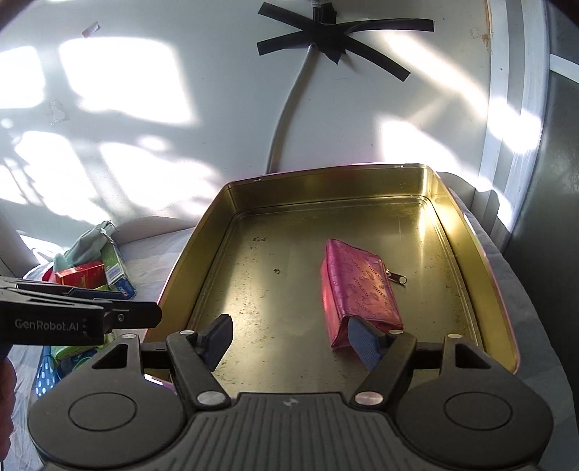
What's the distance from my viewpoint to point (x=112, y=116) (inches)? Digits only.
11.6
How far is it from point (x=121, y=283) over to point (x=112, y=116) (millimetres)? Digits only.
252
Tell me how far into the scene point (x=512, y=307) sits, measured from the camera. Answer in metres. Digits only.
0.222
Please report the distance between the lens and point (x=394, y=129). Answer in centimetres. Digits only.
33.8
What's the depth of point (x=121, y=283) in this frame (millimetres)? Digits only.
329
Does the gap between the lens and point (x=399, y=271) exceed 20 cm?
Yes.
